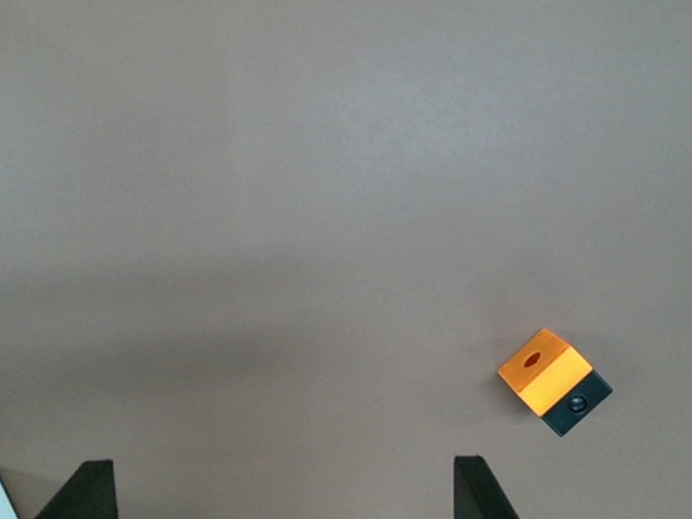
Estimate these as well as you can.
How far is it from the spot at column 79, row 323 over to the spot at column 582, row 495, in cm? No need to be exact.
Approximately 60 centimetres.

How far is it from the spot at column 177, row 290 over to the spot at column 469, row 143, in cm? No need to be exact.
Approximately 35 centimetres.

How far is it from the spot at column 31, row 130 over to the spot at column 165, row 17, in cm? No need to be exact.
Approximately 19 centimetres.

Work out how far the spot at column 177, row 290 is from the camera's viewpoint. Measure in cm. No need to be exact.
Approximately 63 centimetres.

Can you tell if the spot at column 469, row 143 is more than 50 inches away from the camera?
No.

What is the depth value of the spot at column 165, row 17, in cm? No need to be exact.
Approximately 58 centimetres.

